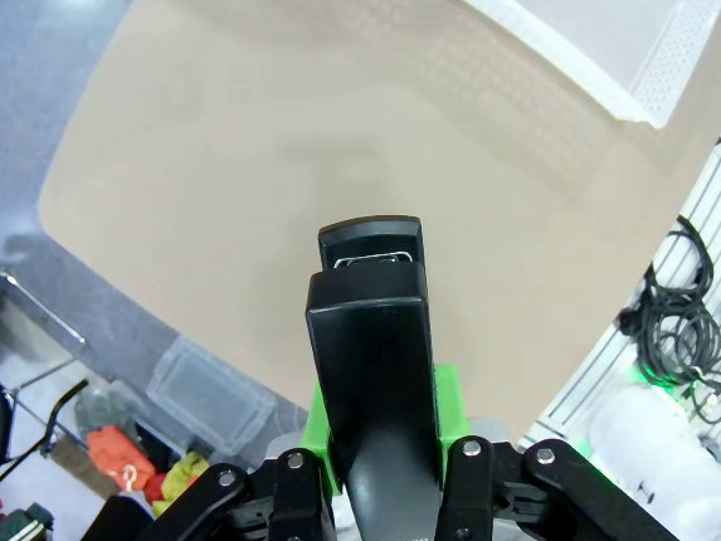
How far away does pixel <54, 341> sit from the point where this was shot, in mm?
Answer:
1440 millimeters.
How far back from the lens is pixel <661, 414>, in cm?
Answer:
50.9 centimeters.
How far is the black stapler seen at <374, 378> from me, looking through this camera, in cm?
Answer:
10.8 centimeters.
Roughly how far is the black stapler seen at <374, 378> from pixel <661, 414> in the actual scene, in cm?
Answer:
59.8 centimeters.
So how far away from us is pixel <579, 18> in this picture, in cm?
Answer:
36.1 centimeters.
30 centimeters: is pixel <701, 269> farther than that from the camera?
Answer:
Yes.
